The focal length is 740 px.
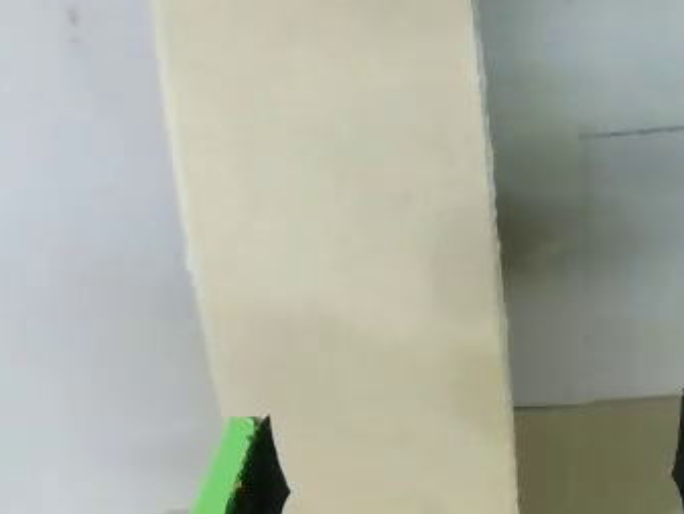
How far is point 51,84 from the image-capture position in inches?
14.31

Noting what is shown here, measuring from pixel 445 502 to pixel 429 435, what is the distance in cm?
2.1

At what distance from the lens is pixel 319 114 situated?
7.18 inches

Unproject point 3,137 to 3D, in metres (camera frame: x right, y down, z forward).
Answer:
(-0.192, -0.064, 0.382)

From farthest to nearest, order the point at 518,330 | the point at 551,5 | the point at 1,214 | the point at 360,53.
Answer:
the point at 1,214, the point at 518,330, the point at 551,5, the point at 360,53

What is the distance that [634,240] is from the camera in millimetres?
301

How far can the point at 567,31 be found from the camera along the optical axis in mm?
284

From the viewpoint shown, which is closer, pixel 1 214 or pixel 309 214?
pixel 309 214

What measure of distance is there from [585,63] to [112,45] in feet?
0.744

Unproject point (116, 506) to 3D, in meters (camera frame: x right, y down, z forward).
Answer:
(-0.144, 0.158, 0.436)

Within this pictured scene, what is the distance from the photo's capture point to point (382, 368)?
0.626ft

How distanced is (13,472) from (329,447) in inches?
13.36

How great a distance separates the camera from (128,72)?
0.349 meters

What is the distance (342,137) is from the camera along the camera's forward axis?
178 mm

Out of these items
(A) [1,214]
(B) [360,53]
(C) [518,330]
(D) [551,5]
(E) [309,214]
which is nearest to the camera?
(B) [360,53]

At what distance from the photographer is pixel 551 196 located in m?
0.306

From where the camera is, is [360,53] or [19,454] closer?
[360,53]

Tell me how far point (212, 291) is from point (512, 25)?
164 millimetres

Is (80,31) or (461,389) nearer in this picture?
(461,389)

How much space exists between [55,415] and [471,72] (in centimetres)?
37.4

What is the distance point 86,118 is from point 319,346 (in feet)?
0.729

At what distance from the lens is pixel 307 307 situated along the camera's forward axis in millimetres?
207

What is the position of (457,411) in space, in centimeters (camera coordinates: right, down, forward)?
(2.8, 3.8, 17.6)
